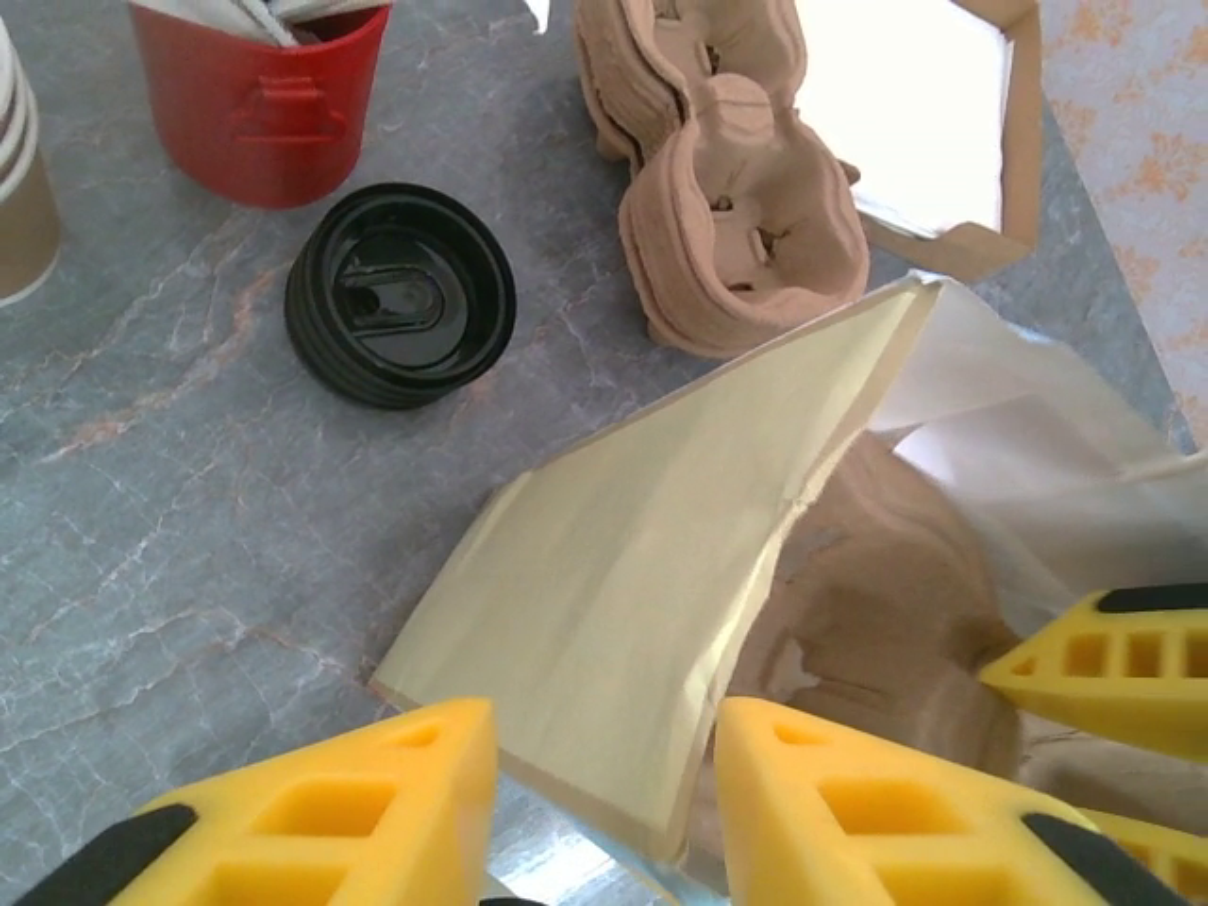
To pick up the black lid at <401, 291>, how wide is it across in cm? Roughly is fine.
approx. 9 cm
